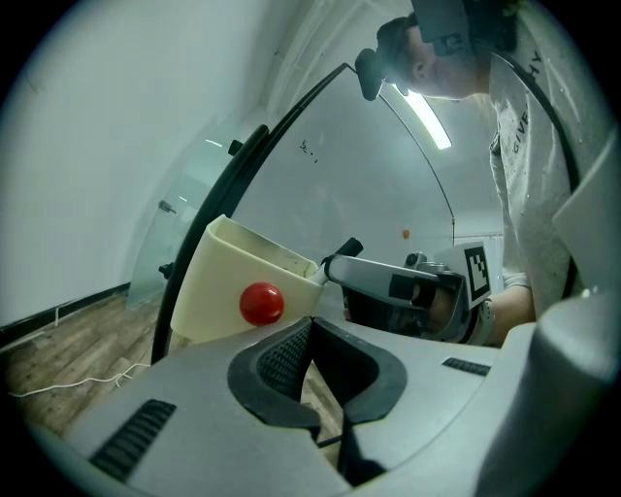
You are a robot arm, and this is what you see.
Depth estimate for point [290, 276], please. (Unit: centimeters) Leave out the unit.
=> 12.0
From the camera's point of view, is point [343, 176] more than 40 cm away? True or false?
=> false
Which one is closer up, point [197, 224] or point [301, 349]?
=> point [301, 349]
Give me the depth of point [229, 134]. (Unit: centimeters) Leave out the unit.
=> 171.6
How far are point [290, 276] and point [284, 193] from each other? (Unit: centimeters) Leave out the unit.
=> 15.8
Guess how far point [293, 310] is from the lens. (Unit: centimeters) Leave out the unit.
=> 12.1
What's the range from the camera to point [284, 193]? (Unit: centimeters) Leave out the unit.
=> 22.9
